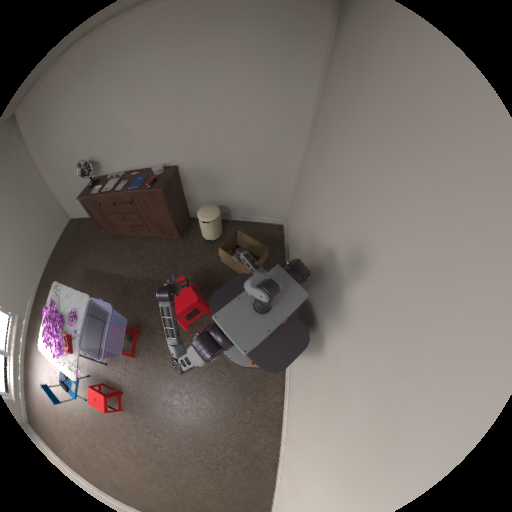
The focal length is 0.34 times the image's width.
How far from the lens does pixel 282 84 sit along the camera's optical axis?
858 mm

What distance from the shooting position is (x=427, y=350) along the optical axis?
22.6cm

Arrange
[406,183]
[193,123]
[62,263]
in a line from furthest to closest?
[62,263] > [193,123] > [406,183]

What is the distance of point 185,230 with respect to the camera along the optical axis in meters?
2.07

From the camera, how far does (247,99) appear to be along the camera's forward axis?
0.99m

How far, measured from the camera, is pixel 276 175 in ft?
5.36

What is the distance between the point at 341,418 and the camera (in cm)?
44.2

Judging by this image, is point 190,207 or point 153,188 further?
point 190,207

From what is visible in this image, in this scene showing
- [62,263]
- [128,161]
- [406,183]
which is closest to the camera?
[406,183]

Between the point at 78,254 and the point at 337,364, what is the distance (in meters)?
3.35

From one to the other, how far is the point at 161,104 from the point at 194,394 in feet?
8.41

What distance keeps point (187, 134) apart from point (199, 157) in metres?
0.28

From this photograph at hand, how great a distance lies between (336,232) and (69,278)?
3259 millimetres

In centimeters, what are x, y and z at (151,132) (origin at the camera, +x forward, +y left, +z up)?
(116.6, 99.5, 117.6)

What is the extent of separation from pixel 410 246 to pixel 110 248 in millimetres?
2859

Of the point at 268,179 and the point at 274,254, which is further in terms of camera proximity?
the point at 274,254

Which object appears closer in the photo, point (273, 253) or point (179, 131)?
point (179, 131)

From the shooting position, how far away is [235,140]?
132.2 cm

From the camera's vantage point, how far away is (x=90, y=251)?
1.78 metres

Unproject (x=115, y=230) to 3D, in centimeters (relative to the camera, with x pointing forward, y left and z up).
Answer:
(183.6, 191.6, 34.8)

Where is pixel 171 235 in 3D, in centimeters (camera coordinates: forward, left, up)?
(190.0, 99.9, 24.2)

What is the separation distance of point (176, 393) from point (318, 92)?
2.81 m

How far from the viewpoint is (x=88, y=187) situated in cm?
132.3
